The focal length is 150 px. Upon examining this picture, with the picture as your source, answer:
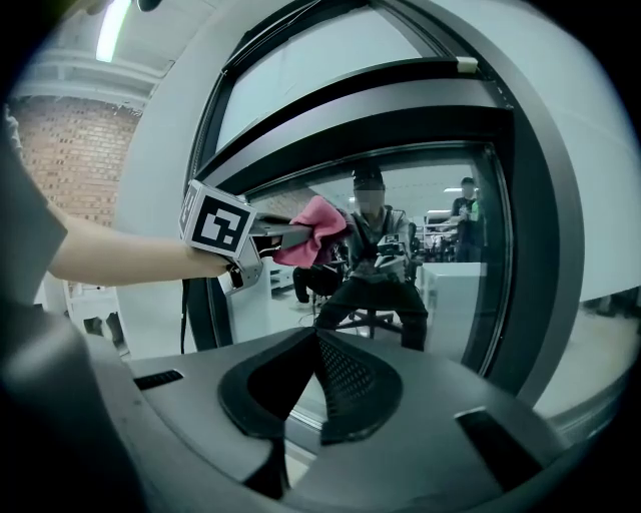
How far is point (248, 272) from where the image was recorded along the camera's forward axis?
0.20 meters

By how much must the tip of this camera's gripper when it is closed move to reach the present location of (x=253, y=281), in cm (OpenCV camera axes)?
(-9.4, -1.1, 11.5)

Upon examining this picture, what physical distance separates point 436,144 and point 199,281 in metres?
0.81

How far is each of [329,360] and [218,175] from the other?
1.492ft

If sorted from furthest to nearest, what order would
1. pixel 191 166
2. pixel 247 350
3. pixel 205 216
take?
pixel 191 166
pixel 205 216
pixel 247 350

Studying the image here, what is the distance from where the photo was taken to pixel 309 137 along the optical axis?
199mm

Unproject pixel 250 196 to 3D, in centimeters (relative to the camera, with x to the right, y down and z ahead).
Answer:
(-20.6, -17.2, 41.6)

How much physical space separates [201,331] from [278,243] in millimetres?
619

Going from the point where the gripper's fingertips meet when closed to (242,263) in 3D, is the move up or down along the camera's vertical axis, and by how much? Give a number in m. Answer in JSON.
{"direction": "up", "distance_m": 0.042}

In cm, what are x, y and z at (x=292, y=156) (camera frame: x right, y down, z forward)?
(-4.8, -17.8, 24.6)

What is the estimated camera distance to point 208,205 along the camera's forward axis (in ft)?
0.42

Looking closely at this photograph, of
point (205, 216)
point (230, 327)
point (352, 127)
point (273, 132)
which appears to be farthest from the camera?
point (230, 327)

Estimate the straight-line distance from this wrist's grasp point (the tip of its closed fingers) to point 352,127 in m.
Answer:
0.25

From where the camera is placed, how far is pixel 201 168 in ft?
1.19

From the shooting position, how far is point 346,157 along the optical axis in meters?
0.25

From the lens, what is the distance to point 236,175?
296 mm

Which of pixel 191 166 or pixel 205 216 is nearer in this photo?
pixel 205 216

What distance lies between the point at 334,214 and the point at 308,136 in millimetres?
130

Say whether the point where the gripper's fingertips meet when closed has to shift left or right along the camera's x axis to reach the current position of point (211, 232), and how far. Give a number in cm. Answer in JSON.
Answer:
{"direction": "left", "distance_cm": 10.7}

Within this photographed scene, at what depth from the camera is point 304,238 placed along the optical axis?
0.829 feet

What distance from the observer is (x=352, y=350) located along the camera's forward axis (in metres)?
0.07

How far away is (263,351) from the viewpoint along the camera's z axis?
0.07 m

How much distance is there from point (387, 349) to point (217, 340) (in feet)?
2.51

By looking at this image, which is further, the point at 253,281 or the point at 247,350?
the point at 253,281

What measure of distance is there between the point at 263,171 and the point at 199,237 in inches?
8.80

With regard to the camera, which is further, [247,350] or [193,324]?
[193,324]

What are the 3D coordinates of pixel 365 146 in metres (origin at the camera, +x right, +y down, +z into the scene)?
(0.077, -0.179, 0.214)
